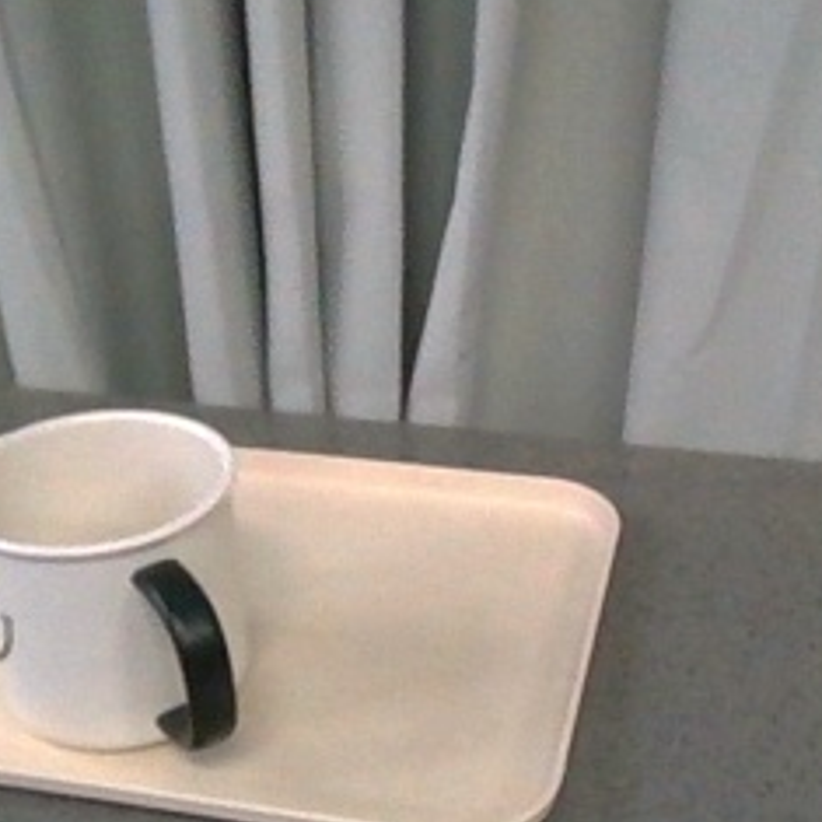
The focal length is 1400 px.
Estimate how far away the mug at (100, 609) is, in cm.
49.9
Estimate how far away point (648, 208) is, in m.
0.620
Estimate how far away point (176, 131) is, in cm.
62.5
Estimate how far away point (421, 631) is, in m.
0.542
